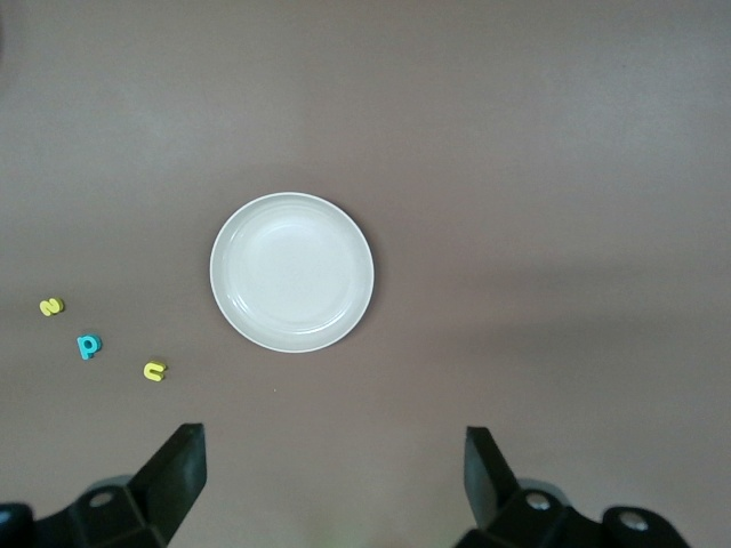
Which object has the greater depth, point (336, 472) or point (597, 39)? Point (336, 472)
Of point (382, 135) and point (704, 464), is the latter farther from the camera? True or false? True
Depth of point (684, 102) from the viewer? 517mm
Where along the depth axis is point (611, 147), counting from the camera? 528mm
